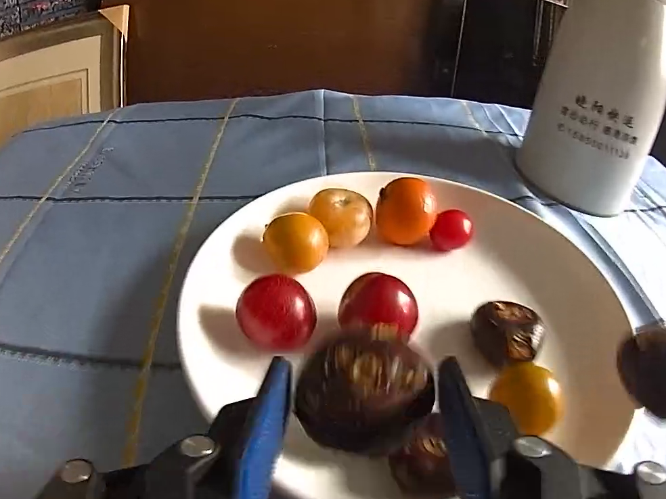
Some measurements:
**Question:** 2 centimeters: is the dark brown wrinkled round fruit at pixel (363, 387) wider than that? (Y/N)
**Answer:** Y

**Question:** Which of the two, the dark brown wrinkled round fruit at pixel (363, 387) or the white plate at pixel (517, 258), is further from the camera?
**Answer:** Probably the white plate.

